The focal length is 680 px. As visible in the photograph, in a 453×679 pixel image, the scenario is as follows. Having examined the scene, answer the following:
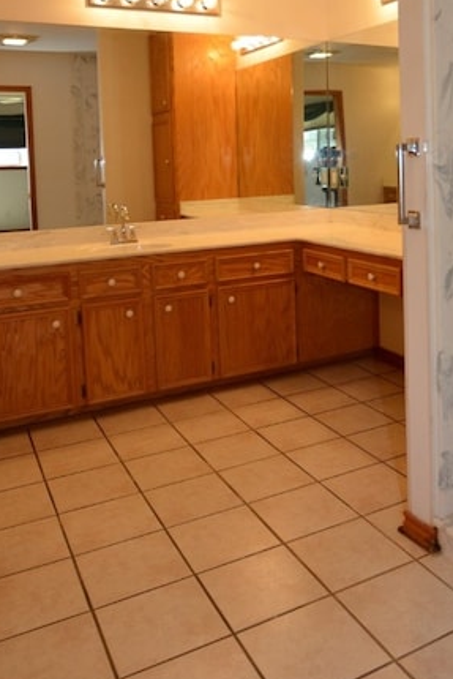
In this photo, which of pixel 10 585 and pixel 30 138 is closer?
pixel 10 585

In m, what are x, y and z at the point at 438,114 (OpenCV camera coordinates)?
(0.64, -0.68, 1.91)

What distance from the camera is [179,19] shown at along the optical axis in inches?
150

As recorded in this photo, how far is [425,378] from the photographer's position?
2160 mm

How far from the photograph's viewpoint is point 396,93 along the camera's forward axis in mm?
3733

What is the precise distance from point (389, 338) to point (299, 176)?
1174mm

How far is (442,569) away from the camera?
86.2 inches

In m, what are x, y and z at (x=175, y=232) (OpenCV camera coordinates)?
(-0.30, -0.66, 4.11)

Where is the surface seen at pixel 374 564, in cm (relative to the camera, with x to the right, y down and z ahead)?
(47, 67, 224)

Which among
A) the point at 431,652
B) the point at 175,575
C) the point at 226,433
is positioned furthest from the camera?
the point at 226,433

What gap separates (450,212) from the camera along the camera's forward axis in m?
2.00

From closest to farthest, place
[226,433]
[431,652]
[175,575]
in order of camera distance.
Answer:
[431,652] < [175,575] < [226,433]

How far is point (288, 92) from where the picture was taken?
4144mm

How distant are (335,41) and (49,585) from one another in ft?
10.6

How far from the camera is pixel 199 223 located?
4.14m

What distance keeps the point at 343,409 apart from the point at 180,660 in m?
1.73

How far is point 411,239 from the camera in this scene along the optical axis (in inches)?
82.2

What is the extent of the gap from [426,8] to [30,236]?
261cm

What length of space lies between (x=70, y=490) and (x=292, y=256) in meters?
1.69

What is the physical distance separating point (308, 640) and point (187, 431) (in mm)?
1517

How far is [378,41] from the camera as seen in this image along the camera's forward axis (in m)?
3.63

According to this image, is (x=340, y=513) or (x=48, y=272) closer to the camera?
(x=340, y=513)

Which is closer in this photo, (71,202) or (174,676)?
(174,676)
